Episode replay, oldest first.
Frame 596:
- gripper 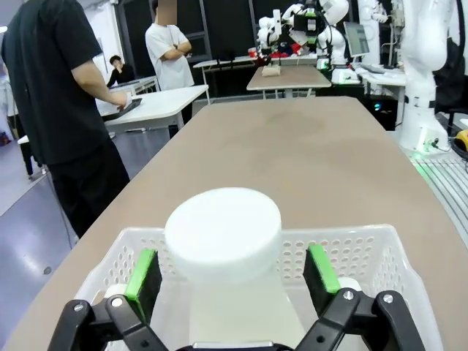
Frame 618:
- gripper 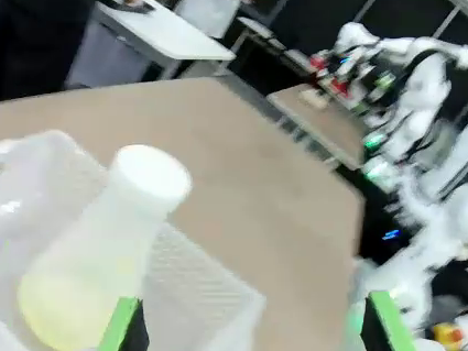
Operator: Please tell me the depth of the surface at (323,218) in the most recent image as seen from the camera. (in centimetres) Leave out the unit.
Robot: 84.2
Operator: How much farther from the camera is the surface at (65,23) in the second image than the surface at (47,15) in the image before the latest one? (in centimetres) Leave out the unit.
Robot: 44.3
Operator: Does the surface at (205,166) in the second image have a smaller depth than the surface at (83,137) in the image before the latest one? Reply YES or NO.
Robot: YES
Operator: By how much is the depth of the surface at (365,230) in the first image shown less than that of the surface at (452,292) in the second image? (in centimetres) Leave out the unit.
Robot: 197.9
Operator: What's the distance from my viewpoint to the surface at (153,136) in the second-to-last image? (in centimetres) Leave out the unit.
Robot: 348.4
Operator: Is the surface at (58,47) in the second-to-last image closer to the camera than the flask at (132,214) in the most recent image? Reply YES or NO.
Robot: NO
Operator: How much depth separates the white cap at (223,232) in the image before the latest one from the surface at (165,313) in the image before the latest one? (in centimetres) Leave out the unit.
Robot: 14.1
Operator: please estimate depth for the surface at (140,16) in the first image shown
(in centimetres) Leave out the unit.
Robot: 369.0
